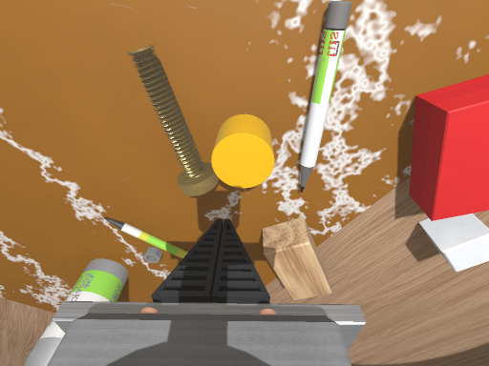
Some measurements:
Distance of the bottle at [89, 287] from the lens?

approximately 9.6 inches

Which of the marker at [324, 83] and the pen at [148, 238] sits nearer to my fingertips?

the marker

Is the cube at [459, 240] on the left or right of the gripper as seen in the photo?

right

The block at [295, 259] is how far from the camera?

approximately 8.3 inches

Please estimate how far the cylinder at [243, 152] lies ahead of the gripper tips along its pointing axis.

approximately 1.9 inches

